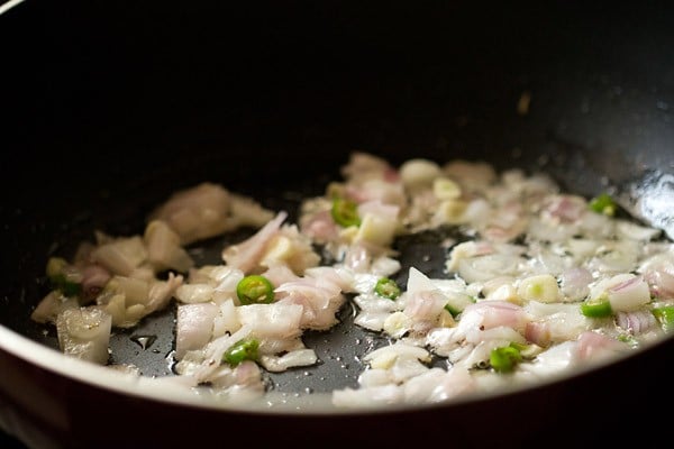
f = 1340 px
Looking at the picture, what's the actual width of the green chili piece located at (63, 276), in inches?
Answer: 0.3 inches
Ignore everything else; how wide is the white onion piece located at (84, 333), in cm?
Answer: 1.4 centimeters
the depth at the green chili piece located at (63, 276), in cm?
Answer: 34.4 centimeters
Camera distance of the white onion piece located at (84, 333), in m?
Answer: 0.321 meters
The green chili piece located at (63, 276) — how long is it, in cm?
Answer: 1.2 centimeters
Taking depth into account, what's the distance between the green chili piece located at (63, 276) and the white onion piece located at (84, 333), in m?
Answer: 0.028 meters
